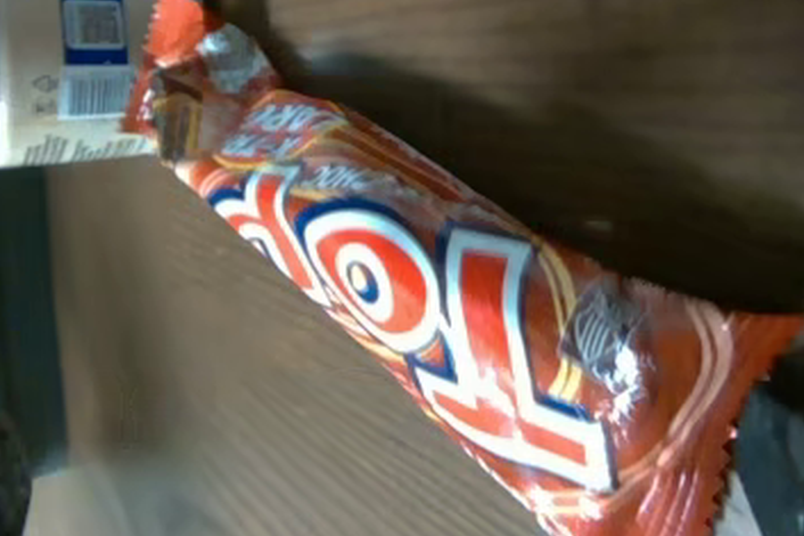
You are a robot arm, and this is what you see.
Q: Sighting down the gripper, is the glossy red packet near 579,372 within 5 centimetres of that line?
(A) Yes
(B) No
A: (A) Yes
